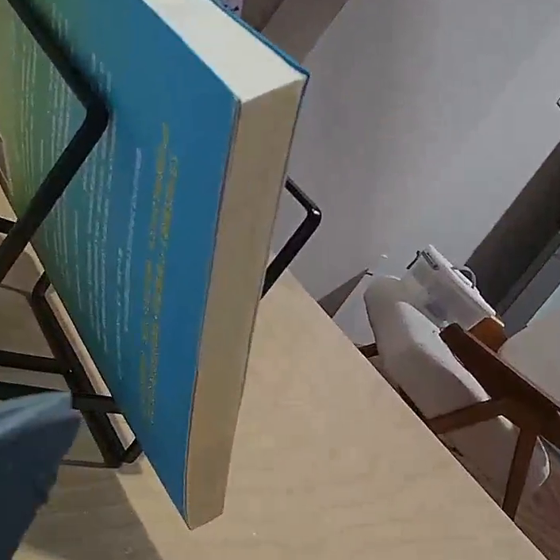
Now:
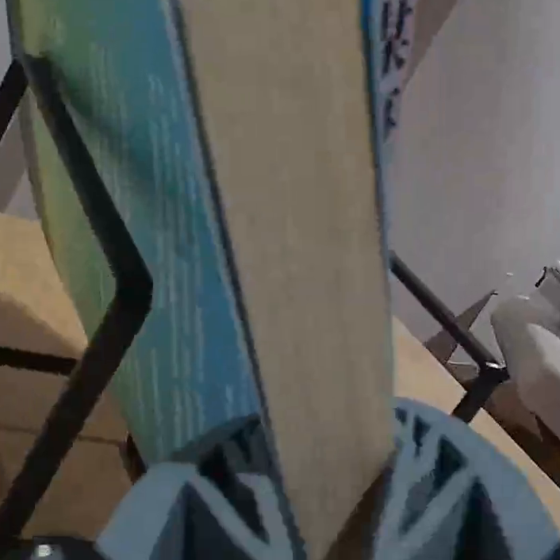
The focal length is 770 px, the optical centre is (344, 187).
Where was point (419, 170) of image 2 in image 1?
[305, 147]
